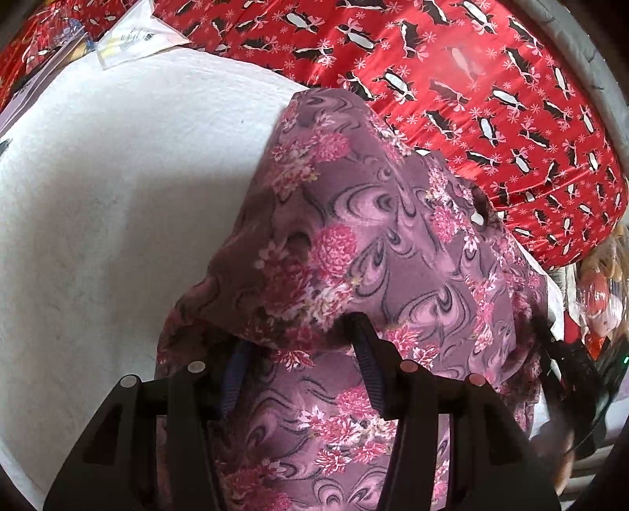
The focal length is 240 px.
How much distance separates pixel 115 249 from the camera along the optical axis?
0.380 ft

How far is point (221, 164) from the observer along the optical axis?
16.4 centimetres

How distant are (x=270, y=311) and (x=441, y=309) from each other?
104mm

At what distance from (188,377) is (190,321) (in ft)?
0.112

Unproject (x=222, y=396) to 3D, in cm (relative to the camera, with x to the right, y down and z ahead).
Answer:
(-2.6, 4.5, 6.6)

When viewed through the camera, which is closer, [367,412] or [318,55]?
[367,412]

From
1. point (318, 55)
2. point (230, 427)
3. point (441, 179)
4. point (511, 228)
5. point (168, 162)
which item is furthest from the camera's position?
point (511, 228)

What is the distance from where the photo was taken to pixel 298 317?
0.328ft

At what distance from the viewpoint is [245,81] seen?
0.230m

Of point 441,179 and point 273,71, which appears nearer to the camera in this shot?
point 441,179

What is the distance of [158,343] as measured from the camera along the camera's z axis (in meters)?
0.100

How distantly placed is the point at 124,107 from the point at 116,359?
234mm

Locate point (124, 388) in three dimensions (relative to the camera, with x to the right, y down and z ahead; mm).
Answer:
(-61, 44, 56)

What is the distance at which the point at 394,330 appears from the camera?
0.117 meters

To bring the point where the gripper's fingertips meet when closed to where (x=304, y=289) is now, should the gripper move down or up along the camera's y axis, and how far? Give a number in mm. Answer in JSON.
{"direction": "up", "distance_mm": 22}

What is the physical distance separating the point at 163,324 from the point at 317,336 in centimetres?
8.2

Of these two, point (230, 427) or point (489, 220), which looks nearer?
point (230, 427)

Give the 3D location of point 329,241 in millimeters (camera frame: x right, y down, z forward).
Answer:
(11, -7, 104)

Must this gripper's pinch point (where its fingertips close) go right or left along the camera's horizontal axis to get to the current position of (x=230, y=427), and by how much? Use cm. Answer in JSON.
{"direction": "left", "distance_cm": 3.5}

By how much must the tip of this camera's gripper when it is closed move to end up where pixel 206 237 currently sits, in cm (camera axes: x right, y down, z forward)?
(-5.9, -4.7, 0.9)

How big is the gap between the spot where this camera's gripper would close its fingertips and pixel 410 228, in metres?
0.082

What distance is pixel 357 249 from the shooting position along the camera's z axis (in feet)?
0.360

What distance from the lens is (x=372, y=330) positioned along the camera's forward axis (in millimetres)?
97

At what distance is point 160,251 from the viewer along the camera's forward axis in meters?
0.126

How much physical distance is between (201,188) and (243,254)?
0.259ft

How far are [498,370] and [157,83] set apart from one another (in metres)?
0.476

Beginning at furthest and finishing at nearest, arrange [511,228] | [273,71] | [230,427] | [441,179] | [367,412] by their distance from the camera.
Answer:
[511,228] > [273,71] > [441,179] > [367,412] > [230,427]
